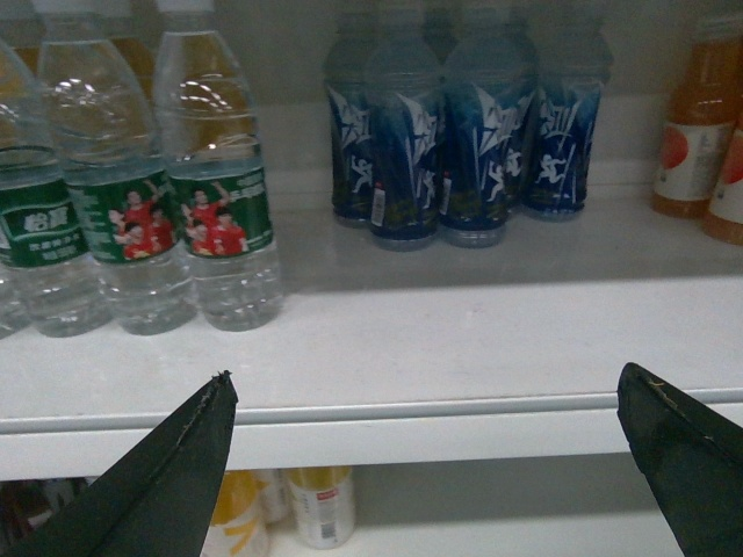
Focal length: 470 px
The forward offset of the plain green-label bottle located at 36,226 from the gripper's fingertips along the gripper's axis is 8.3 in.
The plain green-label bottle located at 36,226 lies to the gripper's left.
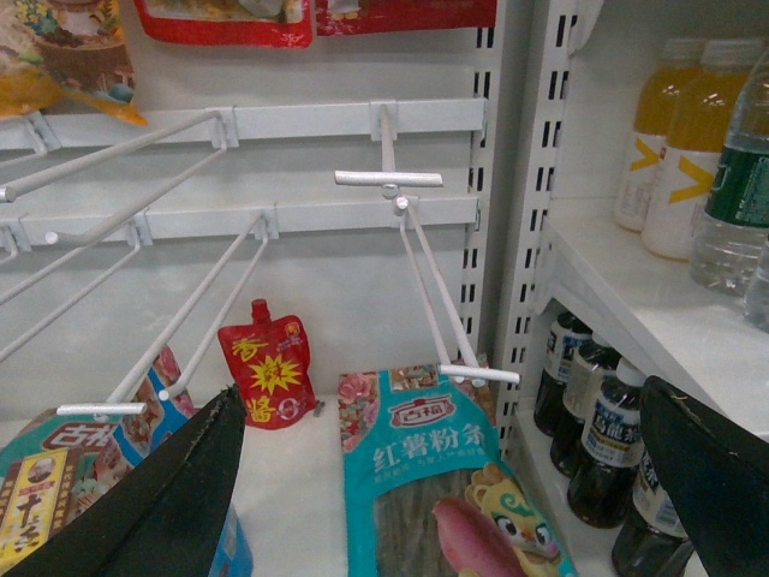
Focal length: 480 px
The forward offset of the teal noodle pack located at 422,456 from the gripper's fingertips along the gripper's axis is 11.1 in.
